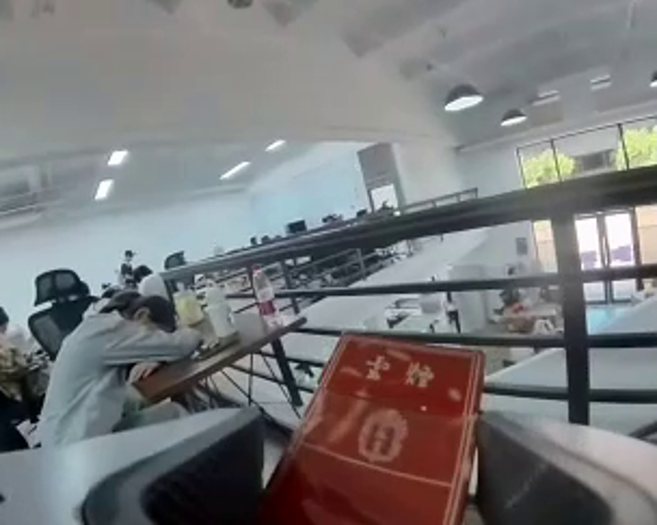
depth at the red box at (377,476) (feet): 0.3
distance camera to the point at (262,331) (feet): 3.8
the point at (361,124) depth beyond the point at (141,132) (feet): 6.7
